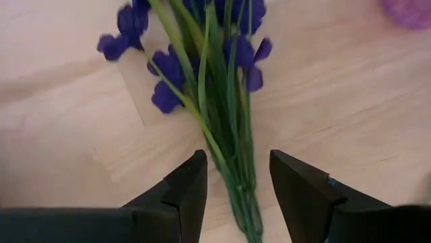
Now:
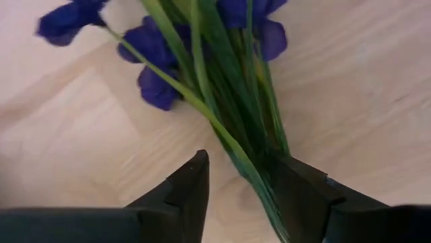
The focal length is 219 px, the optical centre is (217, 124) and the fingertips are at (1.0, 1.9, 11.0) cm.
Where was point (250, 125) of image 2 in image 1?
[229, 134]
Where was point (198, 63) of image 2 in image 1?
[201, 84]
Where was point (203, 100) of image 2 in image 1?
[199, 111]
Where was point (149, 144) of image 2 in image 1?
[149, 133]
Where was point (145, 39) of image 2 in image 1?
[166, 61]
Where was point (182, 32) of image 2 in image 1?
[193, 61]
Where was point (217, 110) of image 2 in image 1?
[208, 120]
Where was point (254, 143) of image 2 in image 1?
[230, 146]
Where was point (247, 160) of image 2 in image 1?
[222, 159]
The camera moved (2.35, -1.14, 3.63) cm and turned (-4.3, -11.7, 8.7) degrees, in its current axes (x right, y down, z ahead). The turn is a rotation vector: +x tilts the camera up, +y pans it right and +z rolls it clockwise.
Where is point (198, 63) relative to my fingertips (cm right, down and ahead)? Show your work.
Same point in image 1: (201, 84)
Lens distortion: small
With the camera's turn undone = (201, 84) rotated by (4.3, 11.7, -8.7) degrees = (239, 66)
Shift in x = 239 - 198 = 41 px
Pixels from centre = 239 - 217 = 22 px
Depth = (focal length * move right - pixels from centre * move ahead) / shift = (219 * 2.35 - 22 * 3.63) / 41 = (514.65 - 79.86) / 41 = 434.79 / 41 = 10.6 cm
Right of the camera = (x - centre x) * depth / focal length = (198 - 217) * 10.6 / 219 = -0.9 cm
Down from the camera = (y - centre y) * depth / focal length = (63 - 124) * 10.6 / 219 = -3.0 cm
From the fingertips = (right, down, depth) - fingertips = (-0.9, -3.0, 10.6) - (1.0, 1.9, 11.0) = (-1.9, -4.9, -0.4) cm
Between the fingers? no
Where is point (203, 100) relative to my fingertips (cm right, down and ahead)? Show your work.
Same point in image 1: (199, 111)
Lens distortion: small
With the camera's turn undone = (199, 111) rotated by (4.3, 11.7, -8.7) degrees = (241, 94)
Shift in x = 241 - 203 = 38 px
Pixels from centre = 241 - 217 = 24 px
Depth = (focal length * move right - pixels from centre * move ahead) / shift = (219 * 2.35 - 24 * 3.63) / 38 = (514.65 - 87.12) / 38 = 427.53 / 38 = 11.3 cm
Right of the camera = (x - centre x) * depth / focal length = (203 - 217) * 11.3 / 219 = -0.7 cm
Down from the camera = (y - centre y) * depth / focal length = (100 - 124) * 11.3 / 219 = -1.2 cm
From the fingertips = (right, down, depth) - fingertips = (-0.7, -1.2, 11.3) - (1.0, 1.9, 11.0) = (-1.7, -3.1, 0.3) cm
Between the fingers? no
